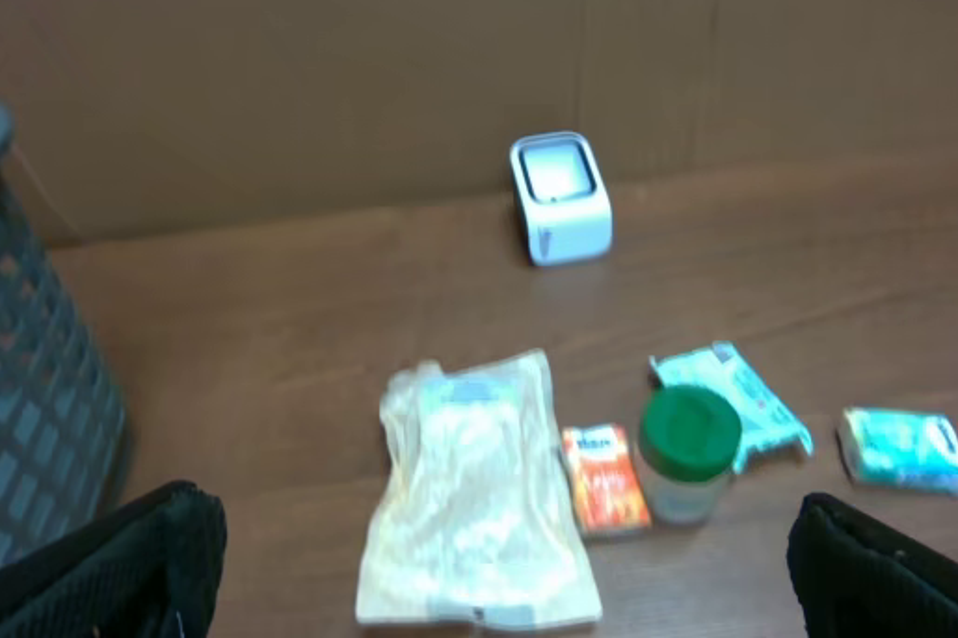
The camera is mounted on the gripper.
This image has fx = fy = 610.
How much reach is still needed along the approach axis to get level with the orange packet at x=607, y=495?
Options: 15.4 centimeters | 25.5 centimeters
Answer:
25.5 centimeters
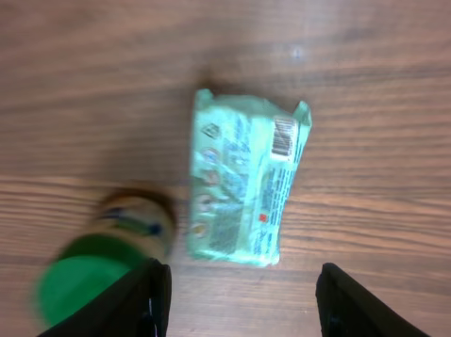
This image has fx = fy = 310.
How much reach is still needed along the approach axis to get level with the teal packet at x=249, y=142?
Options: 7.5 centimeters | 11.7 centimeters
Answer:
11.7 centimeters
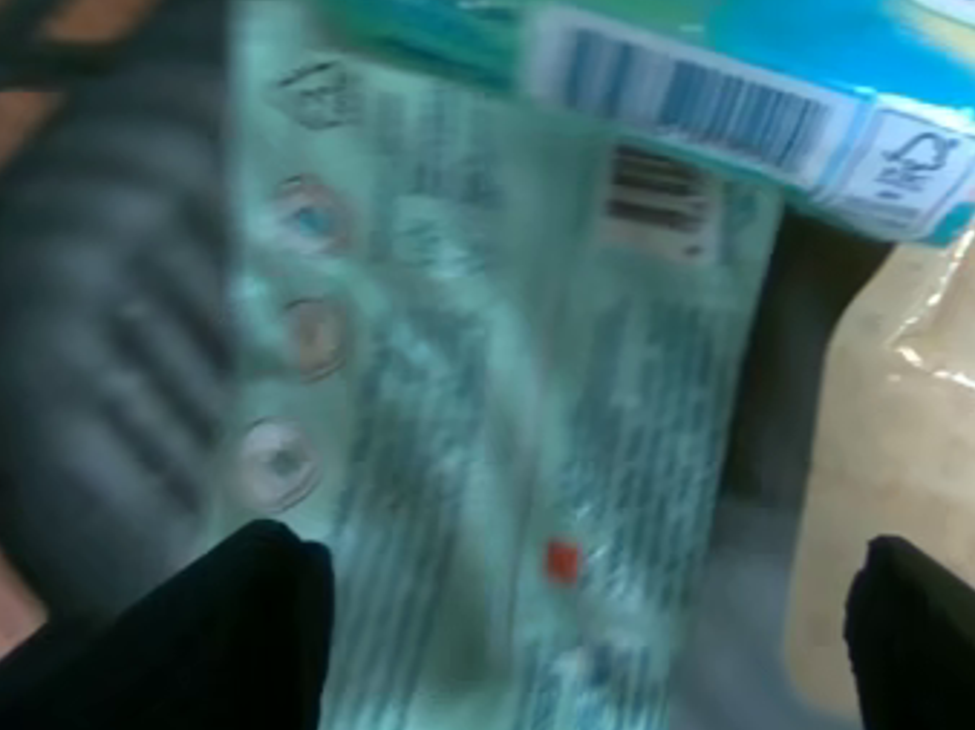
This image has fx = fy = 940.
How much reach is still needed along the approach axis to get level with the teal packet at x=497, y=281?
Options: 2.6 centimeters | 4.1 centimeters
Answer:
4.1 centimeters
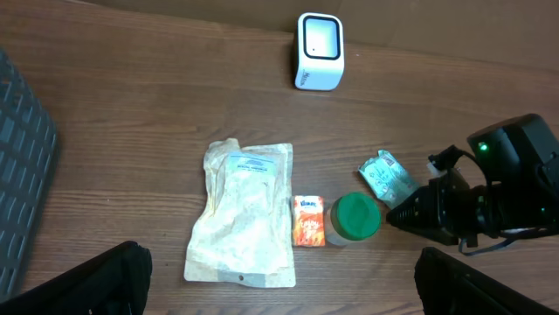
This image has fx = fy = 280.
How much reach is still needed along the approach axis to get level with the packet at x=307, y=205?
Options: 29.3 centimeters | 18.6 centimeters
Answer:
29.3 centimeters
